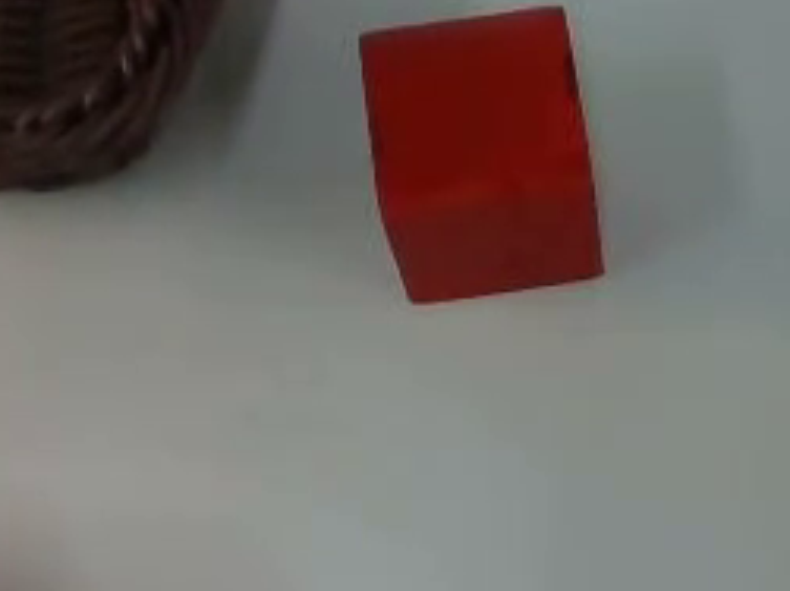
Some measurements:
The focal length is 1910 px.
Q: Teleop here, how wide is the red cube at <483, 158> so I can set the jaws in inches?
A: about 1.9 in
Q: Tell me the distance from the camera to the red cube at <483, 158>. Answer in inches.
A: about 17.2 in
